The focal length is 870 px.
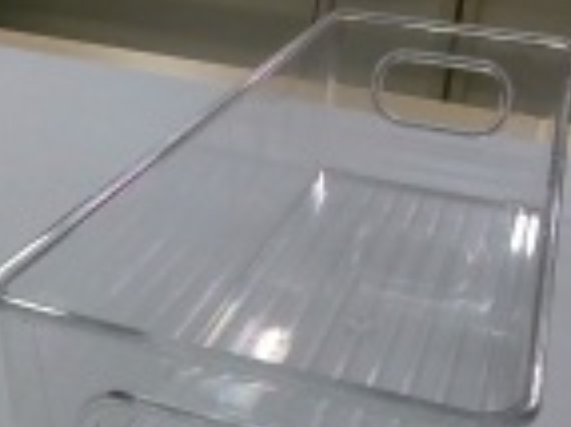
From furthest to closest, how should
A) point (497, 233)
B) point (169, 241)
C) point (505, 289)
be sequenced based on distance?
point (497, 233), point (505, 289), point (169, 241)

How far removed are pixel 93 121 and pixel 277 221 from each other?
0.143 m

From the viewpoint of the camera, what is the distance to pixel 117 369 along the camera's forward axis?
15.3 centimetres

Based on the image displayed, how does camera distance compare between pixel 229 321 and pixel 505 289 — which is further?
pixel 505 289

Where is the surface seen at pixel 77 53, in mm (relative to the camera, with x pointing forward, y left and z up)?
(621, 151, 115)

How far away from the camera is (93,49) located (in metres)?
0.628

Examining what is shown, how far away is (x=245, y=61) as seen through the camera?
1665 mm

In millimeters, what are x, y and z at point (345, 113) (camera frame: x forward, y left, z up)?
(381, -25, 43)

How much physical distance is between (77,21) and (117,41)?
0.093 meters

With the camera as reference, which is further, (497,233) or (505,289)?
(497,233)

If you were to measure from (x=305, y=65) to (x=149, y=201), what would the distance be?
0.132 meters

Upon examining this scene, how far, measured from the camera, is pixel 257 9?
161.3 cm

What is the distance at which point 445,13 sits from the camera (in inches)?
60.51

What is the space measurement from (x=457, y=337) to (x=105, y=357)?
15.7 centimetres

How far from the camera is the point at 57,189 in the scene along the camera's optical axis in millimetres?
361

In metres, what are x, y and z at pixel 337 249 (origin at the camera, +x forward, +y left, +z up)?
(0.329, -0.019, -0.014)

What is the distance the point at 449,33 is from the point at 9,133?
0.686 feet

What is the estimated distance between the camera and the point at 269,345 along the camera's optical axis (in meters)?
0.271

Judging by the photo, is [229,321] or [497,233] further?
[497,233]

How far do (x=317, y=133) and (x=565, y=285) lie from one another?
0.381ft

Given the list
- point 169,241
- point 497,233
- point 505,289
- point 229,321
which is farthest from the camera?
point 497,233

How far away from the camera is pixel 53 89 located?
46.8 centimetres

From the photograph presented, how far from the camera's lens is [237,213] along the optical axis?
287 mm
